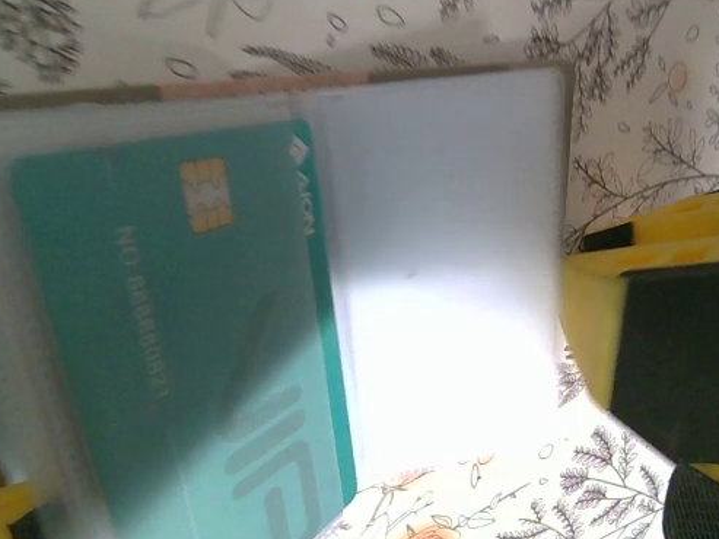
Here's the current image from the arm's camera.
how far do I still have to push forward to be even with the teal card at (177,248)
Tell me briefly. 0.8 centimetres from the fingertips.
Determine whether the gripper is lined up with the teal card to a tolerance of 2.2 centimetres. Yes or no? No.
